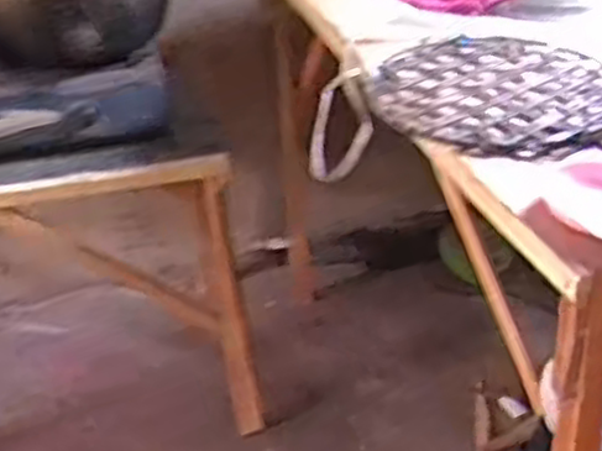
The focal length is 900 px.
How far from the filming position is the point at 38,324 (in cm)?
228.4

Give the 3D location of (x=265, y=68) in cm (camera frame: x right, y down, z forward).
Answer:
(-8.3, -37.6, 216.3)

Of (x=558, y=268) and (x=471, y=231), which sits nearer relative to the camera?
(x=558, y=268)

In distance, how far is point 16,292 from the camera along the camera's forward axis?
231.6 centimetres

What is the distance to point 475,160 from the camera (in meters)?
1.046

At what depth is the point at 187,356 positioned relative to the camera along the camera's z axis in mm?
2162

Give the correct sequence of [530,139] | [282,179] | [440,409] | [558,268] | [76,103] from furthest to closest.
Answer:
[282,179], [440,409], [76,103], [530,139], [558,268]

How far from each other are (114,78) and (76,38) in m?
0.095

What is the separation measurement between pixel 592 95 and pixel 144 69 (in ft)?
2.891

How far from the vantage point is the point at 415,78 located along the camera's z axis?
4.174 feet

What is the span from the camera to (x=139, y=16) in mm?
1694

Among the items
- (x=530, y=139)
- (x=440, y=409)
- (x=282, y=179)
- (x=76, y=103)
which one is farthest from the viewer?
(x=282, y=179)

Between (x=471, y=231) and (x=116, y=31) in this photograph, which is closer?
(x=471, y=231)

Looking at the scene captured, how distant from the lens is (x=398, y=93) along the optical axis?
1.220 m

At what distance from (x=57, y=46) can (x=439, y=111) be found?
0.823 metres

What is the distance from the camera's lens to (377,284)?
2150mm

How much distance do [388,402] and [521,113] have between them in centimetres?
108.7

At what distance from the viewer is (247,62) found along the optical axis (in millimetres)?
2189

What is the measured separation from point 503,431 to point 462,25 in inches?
31.15

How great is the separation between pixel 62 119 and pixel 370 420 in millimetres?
957

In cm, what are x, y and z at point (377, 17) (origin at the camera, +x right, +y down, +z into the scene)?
(12.5, -33.8, 144.7)

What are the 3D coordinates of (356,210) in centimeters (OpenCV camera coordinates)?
(13.5, -3.6, 215.7)

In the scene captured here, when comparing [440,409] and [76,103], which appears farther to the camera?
[440,409]
